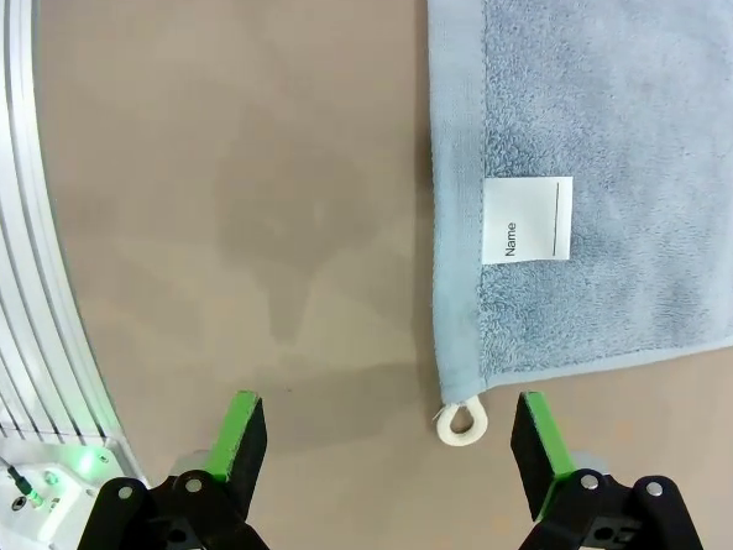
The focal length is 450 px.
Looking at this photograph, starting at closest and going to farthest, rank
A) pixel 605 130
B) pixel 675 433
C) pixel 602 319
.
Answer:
pixel 605 130 < pixel 602 319 < pixel 675 433

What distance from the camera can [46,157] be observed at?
131 mm

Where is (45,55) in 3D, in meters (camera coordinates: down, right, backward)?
(-0.080, -0.115, -0.116)

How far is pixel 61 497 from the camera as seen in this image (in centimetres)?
32.6

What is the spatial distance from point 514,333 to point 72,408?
38.5 cm

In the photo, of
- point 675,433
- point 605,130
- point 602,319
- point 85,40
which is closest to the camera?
point 85,40

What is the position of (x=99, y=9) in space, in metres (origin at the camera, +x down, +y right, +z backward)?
(-0.091, -0.091, -0.113)

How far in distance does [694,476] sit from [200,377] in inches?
12.17

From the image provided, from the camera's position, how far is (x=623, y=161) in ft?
0.474

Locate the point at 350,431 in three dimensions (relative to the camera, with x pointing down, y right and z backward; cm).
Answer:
(6.6, -0.7, -18.1)

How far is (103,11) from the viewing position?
4.49 inches

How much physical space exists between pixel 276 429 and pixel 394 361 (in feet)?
0.195

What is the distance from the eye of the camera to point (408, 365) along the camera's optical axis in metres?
0.170

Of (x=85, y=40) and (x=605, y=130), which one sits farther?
(x=605, y=130)

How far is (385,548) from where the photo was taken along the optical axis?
21.6 cm

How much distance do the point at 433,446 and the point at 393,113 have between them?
5.48 inches

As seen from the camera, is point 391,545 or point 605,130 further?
point 391,545

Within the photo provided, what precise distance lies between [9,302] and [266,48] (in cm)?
33.8

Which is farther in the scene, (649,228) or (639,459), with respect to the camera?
(639,459)

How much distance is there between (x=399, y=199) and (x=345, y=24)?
0.060 meters

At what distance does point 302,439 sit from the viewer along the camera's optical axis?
0.181 meters

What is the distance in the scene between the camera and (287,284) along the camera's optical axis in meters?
0.155

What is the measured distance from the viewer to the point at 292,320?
16.0 cm
